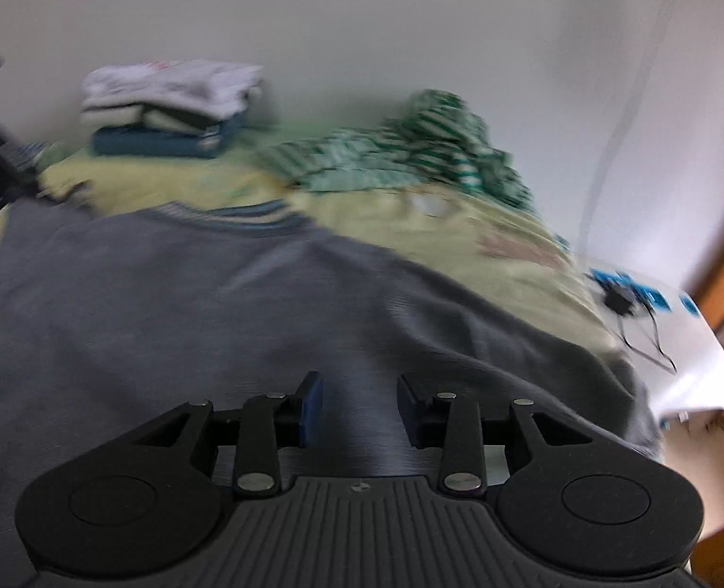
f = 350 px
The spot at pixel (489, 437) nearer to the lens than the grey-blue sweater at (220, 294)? Yes.
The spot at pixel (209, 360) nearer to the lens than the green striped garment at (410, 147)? Yes.
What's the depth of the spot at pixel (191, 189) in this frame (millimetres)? The depth is 370 millimetres.
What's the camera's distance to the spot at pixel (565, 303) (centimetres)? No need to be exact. Maybe 33 centimetres.
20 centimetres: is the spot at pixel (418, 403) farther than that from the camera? No.
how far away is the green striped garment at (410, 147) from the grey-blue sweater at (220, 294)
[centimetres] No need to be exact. About 38 centimetres.
